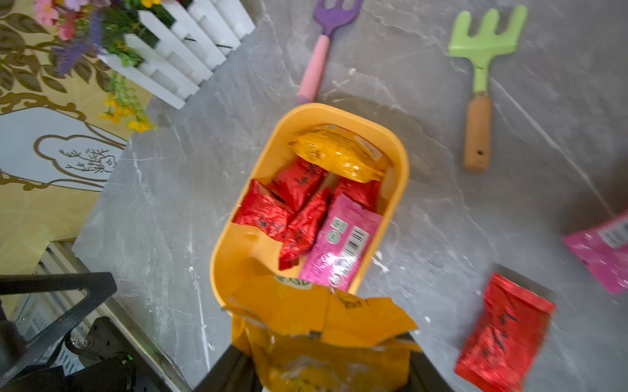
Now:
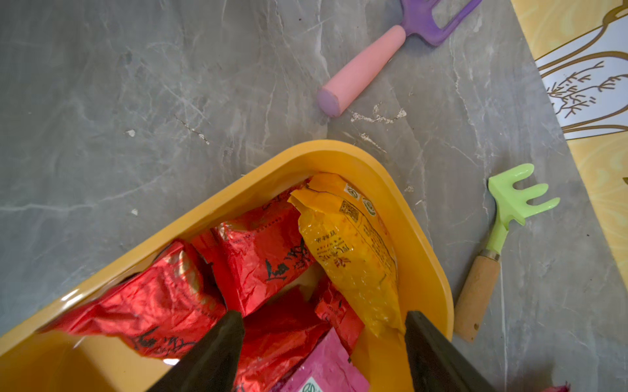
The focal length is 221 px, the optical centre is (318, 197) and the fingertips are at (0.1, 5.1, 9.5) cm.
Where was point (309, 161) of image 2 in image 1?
[291, 127]
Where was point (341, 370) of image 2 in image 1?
[357, 212]
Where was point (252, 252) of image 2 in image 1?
[289, 178]
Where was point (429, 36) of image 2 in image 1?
[345, 20]
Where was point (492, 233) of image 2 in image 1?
[473, 81]
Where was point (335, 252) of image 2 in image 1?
[311, 151]
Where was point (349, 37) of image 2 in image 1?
[303, 64]
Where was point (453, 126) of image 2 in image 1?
[394, 45]
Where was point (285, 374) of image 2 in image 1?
[319, 218]
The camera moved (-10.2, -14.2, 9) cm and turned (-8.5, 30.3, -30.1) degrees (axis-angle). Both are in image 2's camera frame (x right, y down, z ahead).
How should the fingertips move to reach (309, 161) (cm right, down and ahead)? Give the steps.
In image 1: (291, 127)
Lens distortion: small
With the camera's turn undone = (291, 127) rotated by (8.5, -30.3, 30.1) degrees = (215, 32)
Parallax in y = 32 - 161 = -129 px
Pixels from centre = 32 - 197 = -165 px
Depth = (focal length × move down - pixels from centre × move ahead) / parallax = (221 × (-14.2) - (-165) × 9) / (-129) = (-3138.2 - (-1485)) / (-129) = -1653.2 / (-129) = 12.8 cm
Right of the camera ≈ -0.5 cm
Down from the camera ≈ -1.9 cm
Offset = (right, down, depth) - fingertips = (-0.5, -1.9, 12.8) - (0.1, 5.1, 9.5) = (-0.6, -7.0, 3.3) cm
Is that point where the fingertips would close? no
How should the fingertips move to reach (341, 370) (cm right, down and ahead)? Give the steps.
In image 1: (357, 212)
Lens distortion: small
With the camera's turn undone = (357, 212) rotated by (8.5, -30.3, 30.1) degrees = (237, 166)
Parallax in y = 166 - 370 = -204 px
Pixels from centre = 166 - 197 = -31 px
Depth = (focal length × move down - pixels from centre × move ahead) / parallax = (221 × (-14.2) - (-31) × 9) / (-204) = (-3138.2 - (-279)) / (-204) = -2859.2 / (-204) = 14.0 cm
Right of the camera ≈ 1.4 cm
Down from the camera ≈ 10.3 cm
Offset = (right, down, depth) - fingertips = (1.4, 10.3, 14.0) - (0.1, 5.1, 9.5) = (1.3, 5.2, 4.5) cm
Is that point where the fingertips would close? no
